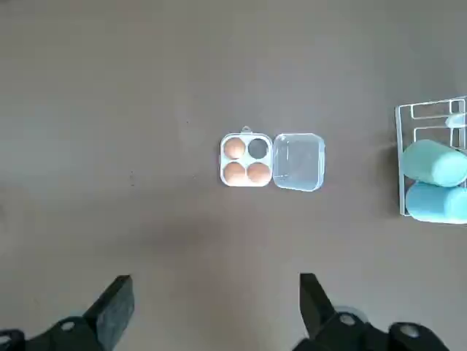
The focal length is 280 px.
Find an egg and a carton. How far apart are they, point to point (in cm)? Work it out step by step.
Egg: at (234, 148), depth ≈ 54.6 cm
Carton: at (271, 161), depth ≈ 55.6 cm
Offset in the image plane ≈ 7.8 cm
Depth offset = 55.6 - 54.6 = 1.0 cm
Total distance = sqrt(offset in the image plane^2 + depth offset^2) = sqrt(7.8^2 + 1.0^2) = 7.9 cm
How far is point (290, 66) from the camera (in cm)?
56.5
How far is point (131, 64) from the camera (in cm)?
56.4
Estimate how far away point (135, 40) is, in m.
0.560
